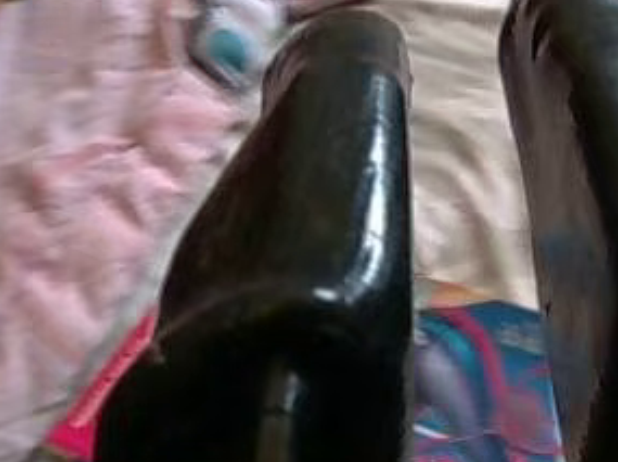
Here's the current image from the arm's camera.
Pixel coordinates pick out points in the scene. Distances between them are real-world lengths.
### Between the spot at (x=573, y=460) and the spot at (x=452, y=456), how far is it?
Straight-line distance, the spot at (x=452, y=456) to the spot at (x=573, y=460): 10.9 in.

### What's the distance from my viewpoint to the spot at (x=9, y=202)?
The distance between the lens and the spot at (x=9, y=202) is 17.7 in.

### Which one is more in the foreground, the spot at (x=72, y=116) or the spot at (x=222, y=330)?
Depth-wise, of the spot at (x=72, y=116) and the spot at (x=222, y=330), the nearer is the spot at (x=222, y=330).

